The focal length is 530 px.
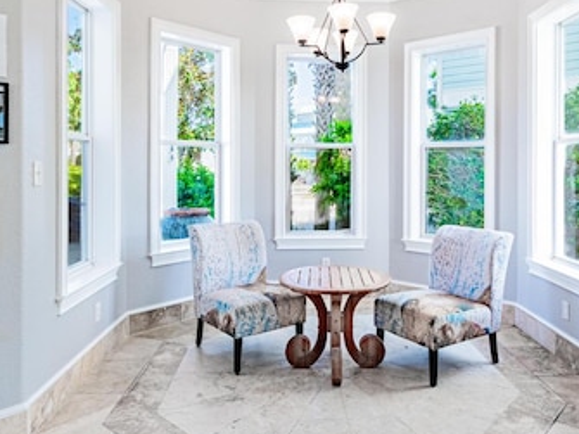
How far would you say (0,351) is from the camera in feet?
8.56

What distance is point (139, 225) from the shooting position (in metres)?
4.24

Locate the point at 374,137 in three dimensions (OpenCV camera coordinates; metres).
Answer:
(0.80, -0.74, 4.83)

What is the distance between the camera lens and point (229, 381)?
130 inches

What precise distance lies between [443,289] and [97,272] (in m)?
2.32

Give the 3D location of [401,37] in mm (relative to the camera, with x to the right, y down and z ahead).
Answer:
(1033, -1636, 4660)

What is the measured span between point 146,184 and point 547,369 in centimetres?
319

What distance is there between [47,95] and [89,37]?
3.56 ft

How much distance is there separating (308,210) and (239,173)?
0.75m

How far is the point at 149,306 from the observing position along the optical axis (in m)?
4.36

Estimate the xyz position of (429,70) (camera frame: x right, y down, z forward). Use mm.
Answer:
(1271, -1324, 4592)

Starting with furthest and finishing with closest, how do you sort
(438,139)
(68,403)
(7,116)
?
(438,139), (68,403), (7,116)

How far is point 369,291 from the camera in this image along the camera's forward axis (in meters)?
3.17

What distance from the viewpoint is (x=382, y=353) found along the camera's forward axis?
3384mm

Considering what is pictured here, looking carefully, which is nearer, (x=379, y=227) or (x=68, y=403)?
(x=68, y=403)

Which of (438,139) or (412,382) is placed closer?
(412,382)

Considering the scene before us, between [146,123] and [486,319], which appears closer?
[486,319]

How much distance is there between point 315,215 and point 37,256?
2.69 metres

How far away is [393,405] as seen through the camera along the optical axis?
2863 millimetres

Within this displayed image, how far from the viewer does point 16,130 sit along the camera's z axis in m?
2.61

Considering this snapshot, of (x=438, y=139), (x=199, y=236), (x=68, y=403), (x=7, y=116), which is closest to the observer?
(x=7, y=116)

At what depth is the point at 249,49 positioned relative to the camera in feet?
15.8

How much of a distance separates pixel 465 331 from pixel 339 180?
2205 millimetres
